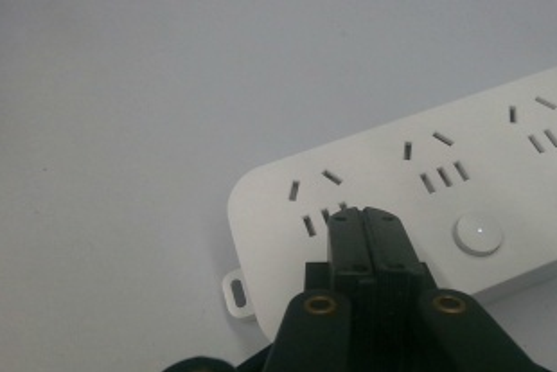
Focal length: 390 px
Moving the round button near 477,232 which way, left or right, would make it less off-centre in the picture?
left
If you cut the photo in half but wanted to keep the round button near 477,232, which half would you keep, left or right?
right
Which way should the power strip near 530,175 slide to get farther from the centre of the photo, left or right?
right
